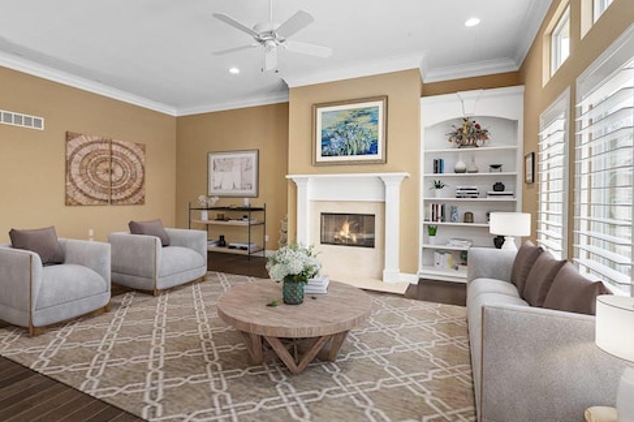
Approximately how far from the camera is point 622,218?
7.16 feet

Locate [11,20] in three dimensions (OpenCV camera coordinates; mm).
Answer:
(-3388, -2114, 3643)

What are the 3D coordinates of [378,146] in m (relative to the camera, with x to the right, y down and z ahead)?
(0.89, -0.95, 5.00)

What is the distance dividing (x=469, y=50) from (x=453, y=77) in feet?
2.23

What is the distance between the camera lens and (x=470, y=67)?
16.3 feet

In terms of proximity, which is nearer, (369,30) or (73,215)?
(369,30)

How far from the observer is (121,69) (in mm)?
5139

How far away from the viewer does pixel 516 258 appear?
315cm

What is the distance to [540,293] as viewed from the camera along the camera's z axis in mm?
2267

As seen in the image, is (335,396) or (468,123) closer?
(335,396)

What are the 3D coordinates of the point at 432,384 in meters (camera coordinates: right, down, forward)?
(0.75, 1.12, 2.29)

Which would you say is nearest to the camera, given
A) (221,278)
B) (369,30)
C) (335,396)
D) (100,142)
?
(335,396)

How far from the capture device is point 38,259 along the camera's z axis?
2792 mm

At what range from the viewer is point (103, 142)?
6015 mm

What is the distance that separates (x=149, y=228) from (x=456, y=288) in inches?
164

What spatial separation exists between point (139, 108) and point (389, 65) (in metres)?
4.94

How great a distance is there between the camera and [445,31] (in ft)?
13.1

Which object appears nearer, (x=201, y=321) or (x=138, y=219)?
(x=201, y=321)

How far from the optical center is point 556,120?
311 centimetres

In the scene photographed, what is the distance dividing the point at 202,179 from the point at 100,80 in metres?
2.56

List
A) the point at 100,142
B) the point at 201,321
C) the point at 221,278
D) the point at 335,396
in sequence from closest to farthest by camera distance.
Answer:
1. the point at 335,396
2. the point at 201,321
3. the point at 221,278
4. the point at 100,142

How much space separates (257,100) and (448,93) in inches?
138

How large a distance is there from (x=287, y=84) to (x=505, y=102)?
10.8ft
